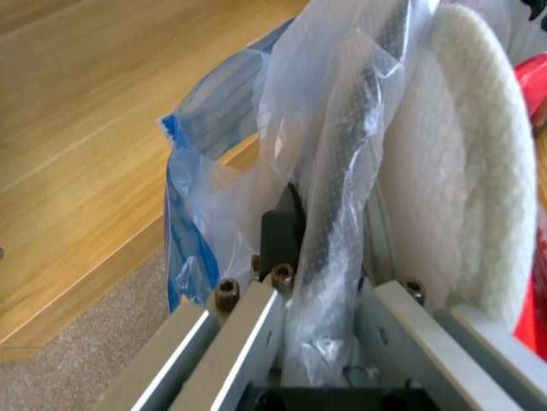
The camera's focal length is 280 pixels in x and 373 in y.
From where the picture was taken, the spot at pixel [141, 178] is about 35.7 centimeters away.
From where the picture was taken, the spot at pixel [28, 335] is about 31.2 centimeters away.
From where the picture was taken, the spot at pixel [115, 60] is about 39.8 centimeters away.
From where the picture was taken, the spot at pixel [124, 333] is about 38.3 centimeters away.
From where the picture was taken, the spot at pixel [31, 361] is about 35.5 centimeters away.
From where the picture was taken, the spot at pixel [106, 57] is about 39.7 centimeters away.
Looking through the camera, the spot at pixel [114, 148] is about 36.1 centimeters away.
